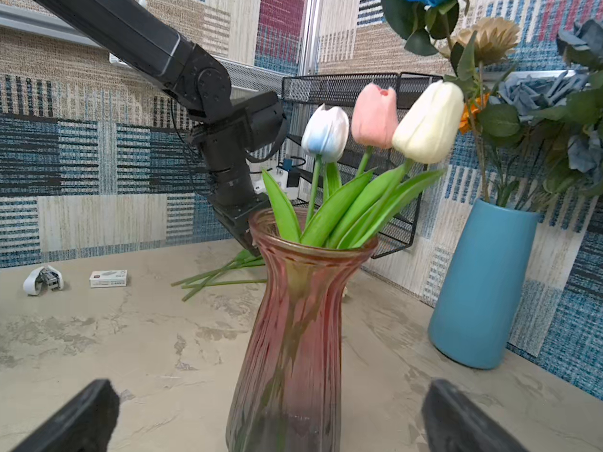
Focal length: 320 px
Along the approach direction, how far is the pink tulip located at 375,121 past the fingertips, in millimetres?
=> That'd be 181 millimetres.
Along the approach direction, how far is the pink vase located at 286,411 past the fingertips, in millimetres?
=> That'd be 99 millimetres.
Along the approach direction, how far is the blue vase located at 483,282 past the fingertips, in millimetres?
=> That'd be 281 millimetres.
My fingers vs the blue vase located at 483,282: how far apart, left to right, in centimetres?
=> It comes to 29 centimetres right.
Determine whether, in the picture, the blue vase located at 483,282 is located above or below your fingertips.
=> The blue vase located at 483,282 appears above the fingertips in the picture.
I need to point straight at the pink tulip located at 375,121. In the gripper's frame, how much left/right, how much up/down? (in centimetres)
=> Shift 8 centimetres right and 4 centimetres up.
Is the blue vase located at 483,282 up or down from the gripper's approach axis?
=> Shift down.
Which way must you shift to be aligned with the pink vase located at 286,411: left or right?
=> Right, as far as I can tell.
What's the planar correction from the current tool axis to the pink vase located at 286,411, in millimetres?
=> Shift 15 millimetres right and 151 millimetres down.
